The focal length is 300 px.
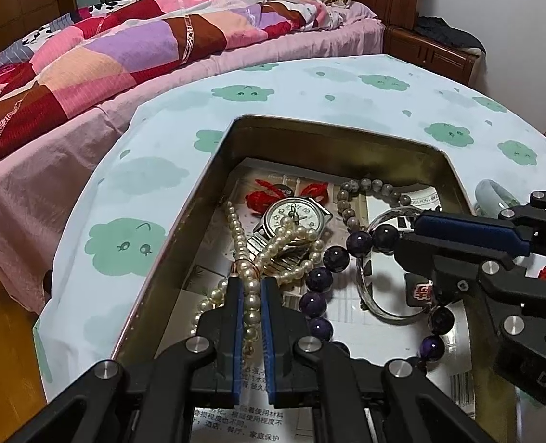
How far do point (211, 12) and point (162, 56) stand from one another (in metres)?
0.359

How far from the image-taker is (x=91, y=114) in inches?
22.87

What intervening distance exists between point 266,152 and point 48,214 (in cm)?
65.6

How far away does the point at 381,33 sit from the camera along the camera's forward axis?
1297mm

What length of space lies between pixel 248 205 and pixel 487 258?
0.137 meters

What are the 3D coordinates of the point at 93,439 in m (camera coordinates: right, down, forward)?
(-0.036, 0.046, 0.040)

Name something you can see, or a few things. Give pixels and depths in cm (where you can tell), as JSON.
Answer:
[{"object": "pearl necklace", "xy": [284, 248]}, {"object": "cloud-print cloth", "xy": [130, 244], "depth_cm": 16.3}, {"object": "silver wristwatch", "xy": [296, 216], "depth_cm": 16.9}, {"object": "red knot", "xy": [257, 202], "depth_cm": 18.2}, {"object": "gold metal tin", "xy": [217, 161], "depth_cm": 16.0}]

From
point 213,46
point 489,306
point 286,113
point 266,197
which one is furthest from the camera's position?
point 213,46

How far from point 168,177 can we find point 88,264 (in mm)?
87

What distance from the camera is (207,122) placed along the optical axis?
0.845ft

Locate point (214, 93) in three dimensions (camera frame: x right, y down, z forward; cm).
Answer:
(-6.2, -13.9, 29.6)

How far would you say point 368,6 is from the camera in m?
1.339

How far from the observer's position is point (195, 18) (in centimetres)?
79.0

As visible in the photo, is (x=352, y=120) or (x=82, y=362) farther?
(x=352, y=120)

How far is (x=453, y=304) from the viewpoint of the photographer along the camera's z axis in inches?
5.52

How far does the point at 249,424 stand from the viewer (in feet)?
0.331

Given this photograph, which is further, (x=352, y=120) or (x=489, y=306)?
(x=352, y=120)

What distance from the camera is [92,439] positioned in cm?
4.0
